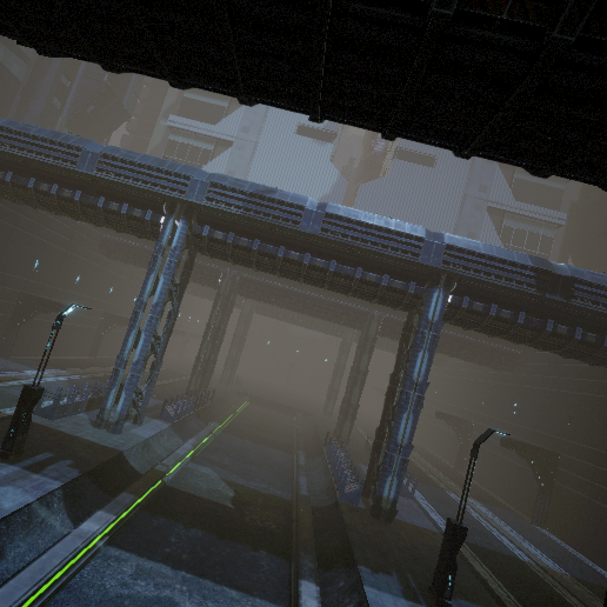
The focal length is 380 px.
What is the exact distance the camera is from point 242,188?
746 inches

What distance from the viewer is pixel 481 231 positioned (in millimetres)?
45703

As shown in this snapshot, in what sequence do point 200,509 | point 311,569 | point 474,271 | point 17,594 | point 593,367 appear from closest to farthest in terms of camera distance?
point 17,594, point 311,569, point 200,509, point 474,271, point 593,367

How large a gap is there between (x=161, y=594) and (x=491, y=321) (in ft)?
56.9

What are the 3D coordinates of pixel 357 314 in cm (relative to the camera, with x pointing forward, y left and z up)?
(3421, -468, -101)

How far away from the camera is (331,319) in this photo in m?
34.4

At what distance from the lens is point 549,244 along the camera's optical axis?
46296 mm

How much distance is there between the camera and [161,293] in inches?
731

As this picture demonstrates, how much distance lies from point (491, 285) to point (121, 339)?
133 ft

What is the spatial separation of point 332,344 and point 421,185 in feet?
128

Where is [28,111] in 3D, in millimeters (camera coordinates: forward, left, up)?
(38185, 29112, 20337)

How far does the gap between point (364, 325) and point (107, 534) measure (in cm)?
2590

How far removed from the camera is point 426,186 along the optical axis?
46335 mm

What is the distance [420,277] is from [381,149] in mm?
65913

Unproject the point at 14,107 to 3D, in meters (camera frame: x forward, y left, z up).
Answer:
(38.00, 30.53, 20.66)

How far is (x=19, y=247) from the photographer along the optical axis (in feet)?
83.4

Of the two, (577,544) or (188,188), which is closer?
(188,188)

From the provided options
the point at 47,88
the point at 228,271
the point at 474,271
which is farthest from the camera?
the point at 47,88

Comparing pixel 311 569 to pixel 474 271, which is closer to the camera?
pixel 311 569

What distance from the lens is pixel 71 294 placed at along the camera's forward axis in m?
32.2

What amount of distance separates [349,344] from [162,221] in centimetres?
3317

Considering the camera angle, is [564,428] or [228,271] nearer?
[564,428]

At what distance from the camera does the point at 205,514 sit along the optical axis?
1498 centimetres
